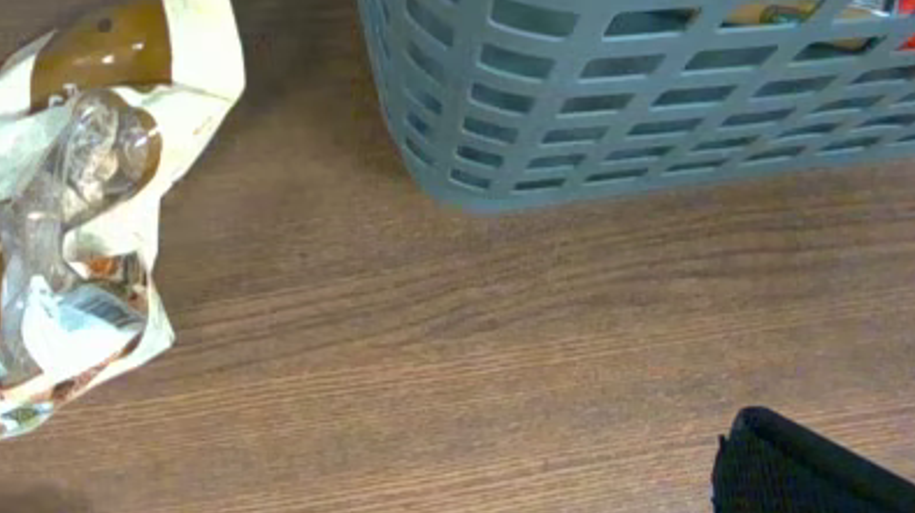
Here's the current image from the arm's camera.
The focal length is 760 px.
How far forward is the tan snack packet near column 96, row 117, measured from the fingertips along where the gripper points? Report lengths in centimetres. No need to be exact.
22 cm
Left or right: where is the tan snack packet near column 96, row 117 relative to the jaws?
Left
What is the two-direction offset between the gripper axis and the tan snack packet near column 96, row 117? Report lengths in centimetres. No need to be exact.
Left: 11 cm, down: 4 cm
